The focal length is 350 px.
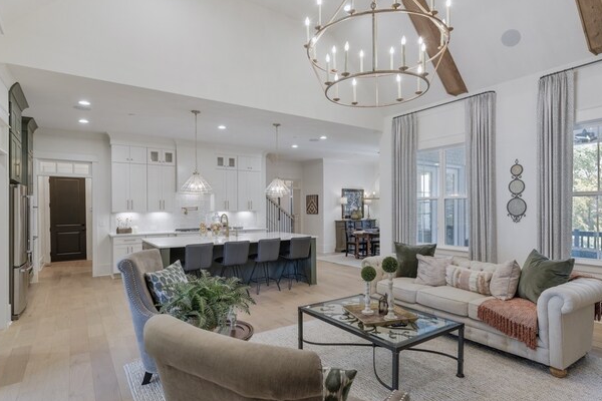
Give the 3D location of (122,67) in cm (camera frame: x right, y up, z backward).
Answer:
(-211, 158, -426)

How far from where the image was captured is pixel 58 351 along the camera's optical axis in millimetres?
3540

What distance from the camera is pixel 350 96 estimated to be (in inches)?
249

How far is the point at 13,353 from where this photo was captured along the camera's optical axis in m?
3.49

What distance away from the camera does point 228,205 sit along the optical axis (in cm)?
888

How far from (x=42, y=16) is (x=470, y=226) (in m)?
6.01

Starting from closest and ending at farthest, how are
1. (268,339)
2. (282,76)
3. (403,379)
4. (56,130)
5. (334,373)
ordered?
(334,373)
(403,379)
(268,339)
(282,76)
(56,130)

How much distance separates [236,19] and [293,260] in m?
4.00

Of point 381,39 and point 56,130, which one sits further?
point 56,130

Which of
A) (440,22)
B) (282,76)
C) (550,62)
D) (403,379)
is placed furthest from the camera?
(282,76)

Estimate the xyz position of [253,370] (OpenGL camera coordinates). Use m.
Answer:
(-0.13, -0.47, -0.98)

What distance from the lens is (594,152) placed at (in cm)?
435

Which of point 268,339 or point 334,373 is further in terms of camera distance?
point 268,339

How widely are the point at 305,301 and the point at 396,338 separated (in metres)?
2.80

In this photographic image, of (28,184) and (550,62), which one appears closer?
(550,62)

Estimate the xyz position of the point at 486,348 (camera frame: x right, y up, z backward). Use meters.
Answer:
(1.81, -1.45, -3.41)

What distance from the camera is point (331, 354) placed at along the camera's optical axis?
11.0 feet

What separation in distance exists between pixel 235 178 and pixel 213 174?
60 cm

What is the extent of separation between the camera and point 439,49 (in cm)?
259

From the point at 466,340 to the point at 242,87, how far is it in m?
4.25

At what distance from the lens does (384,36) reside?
18.0ft

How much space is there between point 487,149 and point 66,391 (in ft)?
18.3

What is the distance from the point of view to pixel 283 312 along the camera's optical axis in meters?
4.73
